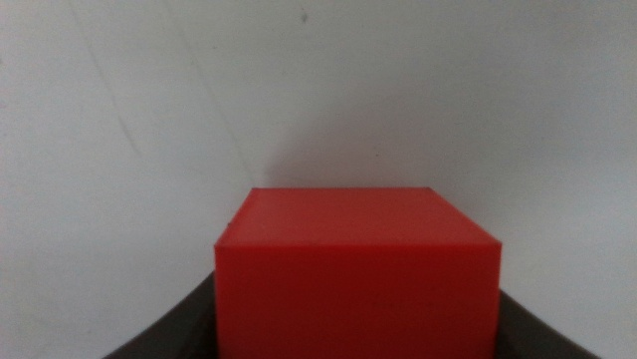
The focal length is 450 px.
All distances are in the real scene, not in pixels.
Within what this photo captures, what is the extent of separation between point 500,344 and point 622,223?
7.9cm

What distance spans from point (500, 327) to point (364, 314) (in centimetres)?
2.6

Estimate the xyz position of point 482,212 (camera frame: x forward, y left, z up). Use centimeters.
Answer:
(13.2, -5.0, -0.9)

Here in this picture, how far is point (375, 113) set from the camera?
0.127m

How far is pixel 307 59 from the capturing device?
124 mm

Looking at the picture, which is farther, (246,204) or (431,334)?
(246,204)

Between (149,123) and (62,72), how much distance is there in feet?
0.085

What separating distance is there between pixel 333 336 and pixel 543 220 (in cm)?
8.3

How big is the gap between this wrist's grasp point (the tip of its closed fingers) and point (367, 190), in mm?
31

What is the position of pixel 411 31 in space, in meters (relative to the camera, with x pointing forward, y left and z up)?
(0.125, -0.028, 0.042)

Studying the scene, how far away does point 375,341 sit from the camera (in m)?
0.086

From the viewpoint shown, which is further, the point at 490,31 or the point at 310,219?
the point at 490,31

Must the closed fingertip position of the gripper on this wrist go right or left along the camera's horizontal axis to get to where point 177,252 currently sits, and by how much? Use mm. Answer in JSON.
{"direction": "left", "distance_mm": 45}

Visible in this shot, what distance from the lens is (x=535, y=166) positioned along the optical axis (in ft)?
0.434

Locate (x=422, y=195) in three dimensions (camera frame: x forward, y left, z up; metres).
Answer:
(0.122, -0.030, -0.004)

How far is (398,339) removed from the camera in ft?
0.281

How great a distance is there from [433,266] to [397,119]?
0.179 feet

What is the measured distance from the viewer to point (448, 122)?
0.129 metres

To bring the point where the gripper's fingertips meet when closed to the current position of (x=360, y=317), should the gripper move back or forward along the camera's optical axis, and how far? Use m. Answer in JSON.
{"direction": "back", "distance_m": 0.034}

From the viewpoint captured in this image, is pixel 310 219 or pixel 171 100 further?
pixel 171 100

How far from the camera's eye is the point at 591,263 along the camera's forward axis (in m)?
0.137

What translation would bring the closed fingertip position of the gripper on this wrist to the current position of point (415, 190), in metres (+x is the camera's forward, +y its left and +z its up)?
(0.008, -0.022, 0.029)

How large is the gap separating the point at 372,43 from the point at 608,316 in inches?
4.35

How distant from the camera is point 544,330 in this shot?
83 millimetres

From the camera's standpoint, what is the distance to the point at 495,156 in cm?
13.1
